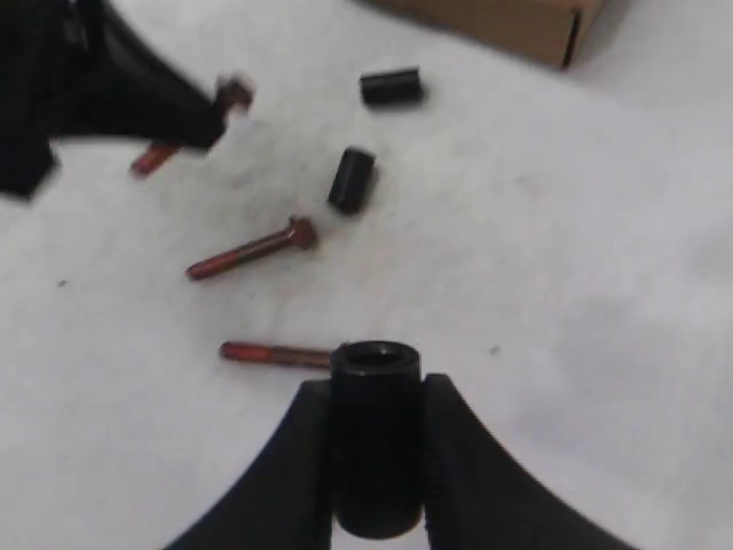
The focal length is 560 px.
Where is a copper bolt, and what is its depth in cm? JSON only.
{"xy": [301, 235], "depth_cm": 27.0}
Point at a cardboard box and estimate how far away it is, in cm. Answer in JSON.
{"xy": [541, 29], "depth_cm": 25.7}
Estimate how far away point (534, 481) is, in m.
0.08
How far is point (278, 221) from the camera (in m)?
0.28
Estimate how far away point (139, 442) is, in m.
0.27
